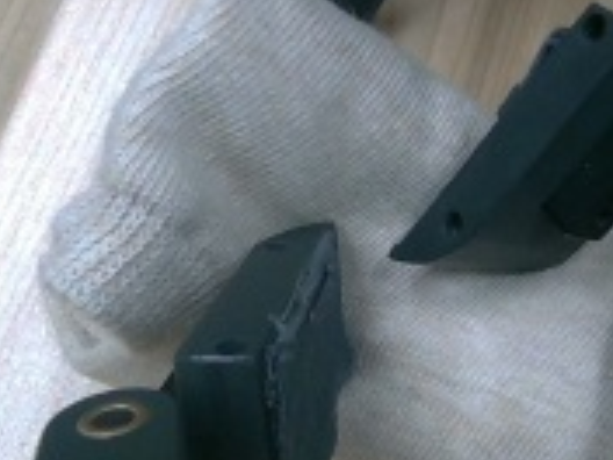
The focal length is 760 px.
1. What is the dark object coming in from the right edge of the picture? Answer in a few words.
A black gripper finger
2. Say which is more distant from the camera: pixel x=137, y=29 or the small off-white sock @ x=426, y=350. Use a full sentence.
Of pixel x=137, y=29 and the small off-white sock @ x=426, y=350, the more distant from the viewpoint is pixel x=137, y=29.
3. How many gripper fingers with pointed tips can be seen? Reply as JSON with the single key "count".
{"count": 2}
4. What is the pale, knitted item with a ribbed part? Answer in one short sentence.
It looks like an off-white sock.
